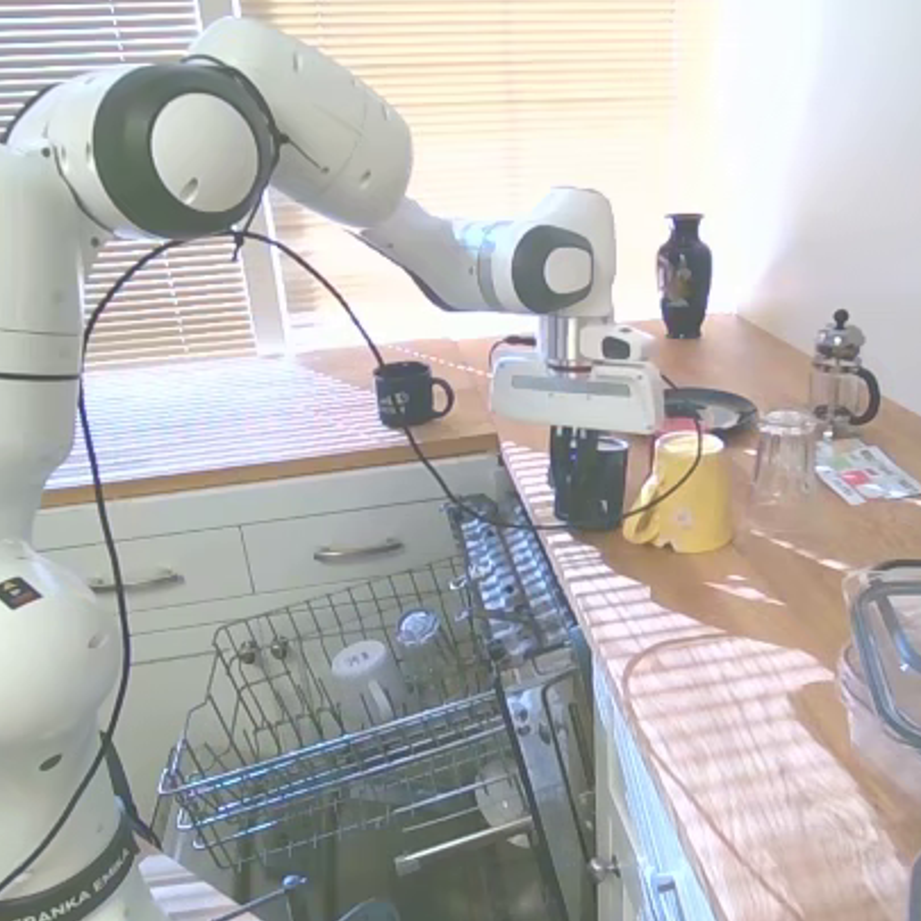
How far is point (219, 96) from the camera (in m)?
0.543
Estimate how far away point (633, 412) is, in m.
0.955
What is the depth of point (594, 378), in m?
0.969
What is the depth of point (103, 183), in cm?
53.5
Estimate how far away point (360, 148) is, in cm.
67.3
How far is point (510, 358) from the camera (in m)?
1.005
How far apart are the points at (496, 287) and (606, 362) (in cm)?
15.2
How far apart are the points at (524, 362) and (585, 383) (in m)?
0.076
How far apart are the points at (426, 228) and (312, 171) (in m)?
0.238
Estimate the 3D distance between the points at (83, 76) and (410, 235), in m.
0.352
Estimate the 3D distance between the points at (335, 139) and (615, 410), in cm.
42.5
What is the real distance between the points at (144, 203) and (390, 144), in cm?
22.2
